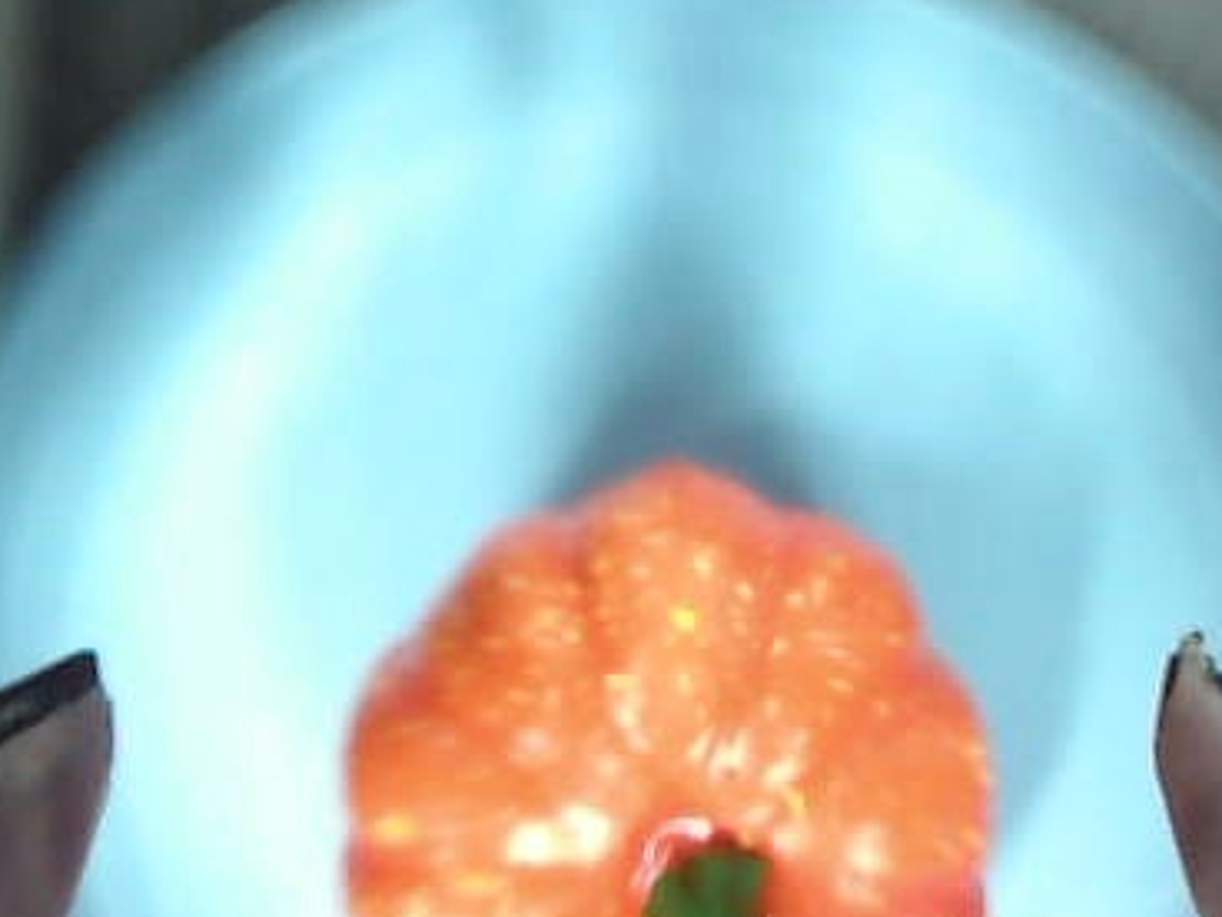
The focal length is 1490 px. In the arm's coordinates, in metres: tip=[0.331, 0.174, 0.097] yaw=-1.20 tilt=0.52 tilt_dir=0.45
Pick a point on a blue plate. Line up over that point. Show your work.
Blue plate: pixel (386, 277)
Spot straight below the gripper: (648, 681)
Offset right in the picture: about -0.041 m
Offset up in the picture: about 0.057 m
Picture right, in the arm's axes = (cos(yaw), sin(yaw)) = (cos(-1.20), sin(-1.20)) = (0.362, -0.932)
Picture up, in the arm's axes = (-sin(yaw), cos(yaw)) = (0.932, 0.362)
Move = offset right * picture right + offset up * picture up = -0.041 * (0.362, -0.932) + 0.057 * (0.932, 0.362) = (0.038, 0.059) m
Goal = tip + move = (0.331, 0.174) + (0.038, 0.059) = (0.369, 0.233) m
Length of the move = sqrt(0.038^2 + 0.059^2) = 0.070 m
Already lined up (within 0.02 m)? 0.070 >= 0.02, so no
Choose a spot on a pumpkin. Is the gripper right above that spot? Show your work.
Pumpkin: pixel (672, 812)
Spot straight below the gripper: (648, 681)
Offset right in the picture: about 0.002 m
Offset up in the picture: about -0.014 m
Picture right, in the arm's axes = (cos(yaw), sin(yaw)) = (cos(-1.20), sin(-1.20)) = (0.362, -0.932)
Picture up, in the arm's axes = (-sin(yaw), cos(yaw)) = (0.932, 0.362)
Move = offset right * picture right + offset up * picture up = 0.002 * (0.362, -0.932) + (-0.014) * (0.932, 0.362) = (-0.012, -0.007) m
Goal = tip + move = (0.331, 0.174) + (-0.012, -0.007) = (0.319, 0.167) m
Length of the move = sqrt((-0.012)^2 + (-0.007)^2) = 0.014 m
Lined up (within 0.02 m)? 0.014 < 0.02, so yes
